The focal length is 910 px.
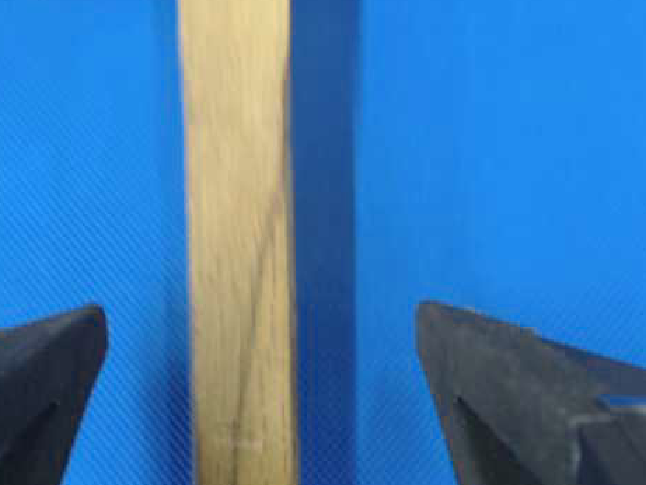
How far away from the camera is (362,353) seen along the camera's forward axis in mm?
179

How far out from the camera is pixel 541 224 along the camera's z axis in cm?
18.8

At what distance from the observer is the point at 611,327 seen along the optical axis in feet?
0.609

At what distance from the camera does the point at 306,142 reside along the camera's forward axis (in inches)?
7.32

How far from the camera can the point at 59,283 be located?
0.171 meters

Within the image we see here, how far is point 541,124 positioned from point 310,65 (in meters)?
0.050

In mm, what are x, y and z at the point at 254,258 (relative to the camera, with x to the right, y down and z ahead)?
(-11, 3, 151)

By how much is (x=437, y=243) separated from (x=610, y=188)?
3.8 cm

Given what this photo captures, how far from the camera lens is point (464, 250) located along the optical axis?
0.186 meters

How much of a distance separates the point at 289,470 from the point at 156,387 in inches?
1.36

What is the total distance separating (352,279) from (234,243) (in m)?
0.038

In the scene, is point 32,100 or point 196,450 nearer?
point 196,450

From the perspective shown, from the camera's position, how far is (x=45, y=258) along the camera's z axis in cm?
17.2

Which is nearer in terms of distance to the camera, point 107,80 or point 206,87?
point 206,87

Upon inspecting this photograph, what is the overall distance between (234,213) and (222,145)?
12 millimetres

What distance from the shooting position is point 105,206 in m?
0.176

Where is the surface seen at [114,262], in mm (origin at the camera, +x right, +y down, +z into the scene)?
(-40, 4, 173)

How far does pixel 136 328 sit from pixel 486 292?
0.229ft

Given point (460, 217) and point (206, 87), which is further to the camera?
point (460, 217)

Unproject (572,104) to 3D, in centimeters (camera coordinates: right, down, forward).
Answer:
(5.2, -2.9, 19.5)

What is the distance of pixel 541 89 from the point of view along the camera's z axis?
19.5 centimetres
